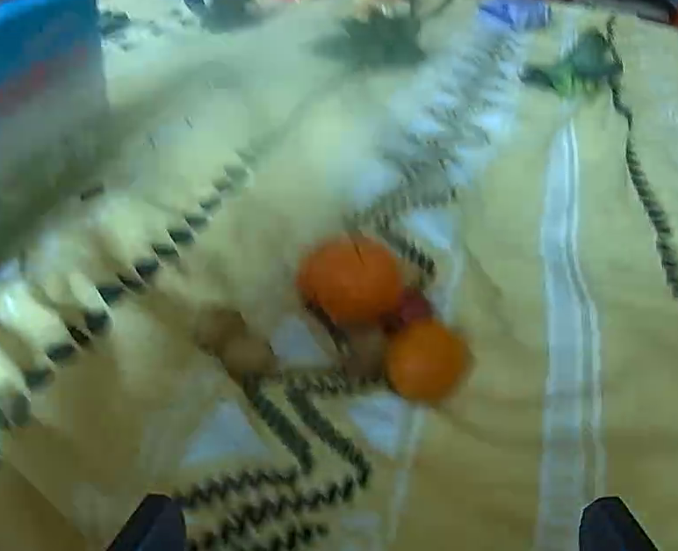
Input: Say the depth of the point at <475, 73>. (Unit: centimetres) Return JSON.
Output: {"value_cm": 61.8}
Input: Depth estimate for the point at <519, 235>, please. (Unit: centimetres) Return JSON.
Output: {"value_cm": 33.8}
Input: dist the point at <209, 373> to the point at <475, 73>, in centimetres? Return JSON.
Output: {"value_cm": 52.9}
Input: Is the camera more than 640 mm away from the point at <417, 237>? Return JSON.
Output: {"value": false}
